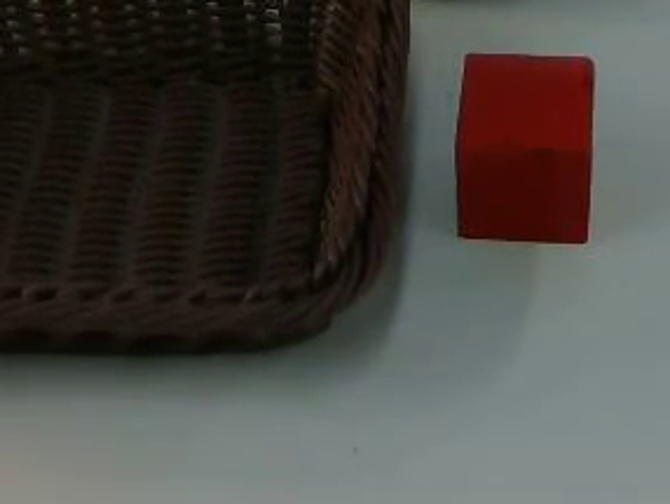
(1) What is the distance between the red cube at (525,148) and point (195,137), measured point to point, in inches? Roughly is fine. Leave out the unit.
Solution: 5
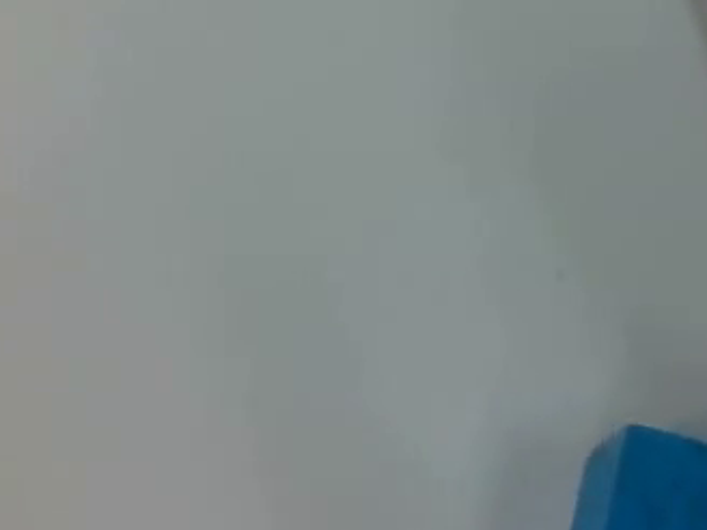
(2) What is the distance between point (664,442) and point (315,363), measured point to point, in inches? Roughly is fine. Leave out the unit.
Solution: 4
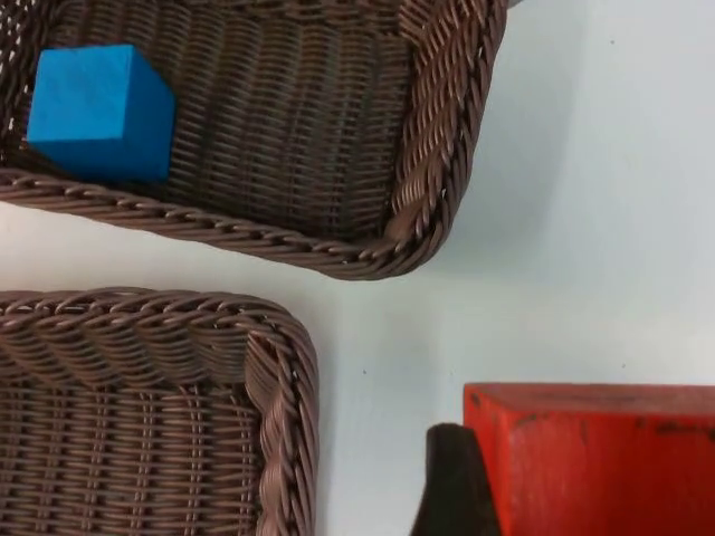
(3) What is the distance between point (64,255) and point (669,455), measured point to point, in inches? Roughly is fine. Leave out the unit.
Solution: 14
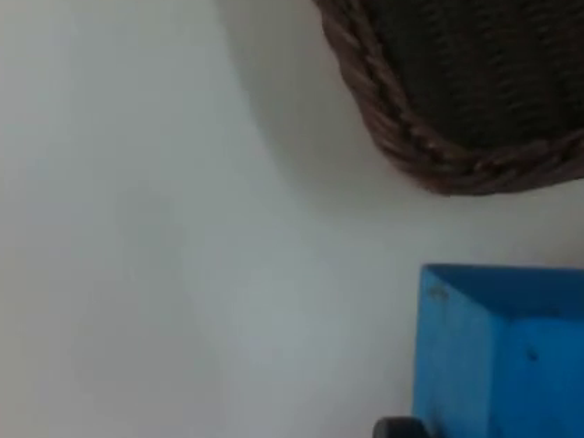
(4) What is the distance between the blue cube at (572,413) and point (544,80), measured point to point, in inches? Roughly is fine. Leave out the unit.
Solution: 12
